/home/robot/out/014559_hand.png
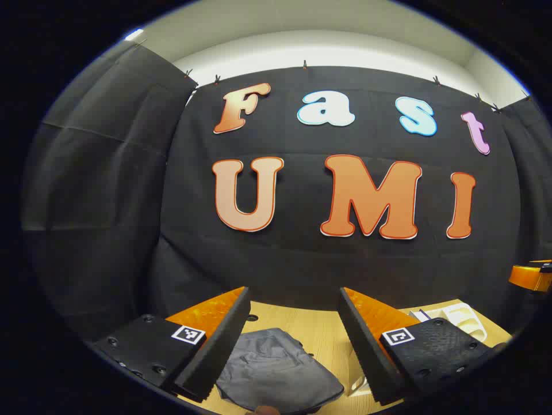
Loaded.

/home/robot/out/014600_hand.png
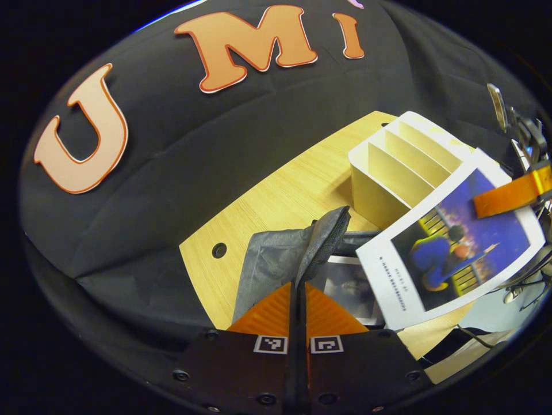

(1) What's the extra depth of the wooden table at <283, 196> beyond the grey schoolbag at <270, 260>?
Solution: 6.4 inches.
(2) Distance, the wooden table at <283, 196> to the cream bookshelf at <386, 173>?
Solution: 12.9 inches.
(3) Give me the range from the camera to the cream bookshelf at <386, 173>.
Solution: 15.0 inches.
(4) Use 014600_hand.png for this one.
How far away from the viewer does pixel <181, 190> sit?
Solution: 18.7 inches.
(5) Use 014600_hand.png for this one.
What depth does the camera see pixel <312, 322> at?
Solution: 3.2 inches.
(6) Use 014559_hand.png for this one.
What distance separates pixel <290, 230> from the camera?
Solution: 26.1 inches.
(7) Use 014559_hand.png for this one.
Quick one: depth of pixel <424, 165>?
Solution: 20.2 inches.
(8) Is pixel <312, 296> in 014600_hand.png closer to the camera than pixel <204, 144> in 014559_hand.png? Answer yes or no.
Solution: Yes.
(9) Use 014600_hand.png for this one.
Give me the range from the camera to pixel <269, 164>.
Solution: 25.2 inches.
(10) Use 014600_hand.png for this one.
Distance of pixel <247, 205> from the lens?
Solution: 24.5 inches.
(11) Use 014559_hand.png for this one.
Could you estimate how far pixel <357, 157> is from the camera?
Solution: 22.8 inches.
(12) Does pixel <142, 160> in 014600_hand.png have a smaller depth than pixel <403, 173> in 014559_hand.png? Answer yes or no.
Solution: Yes.
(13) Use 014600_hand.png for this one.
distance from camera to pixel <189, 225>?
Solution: 22.9 inches.
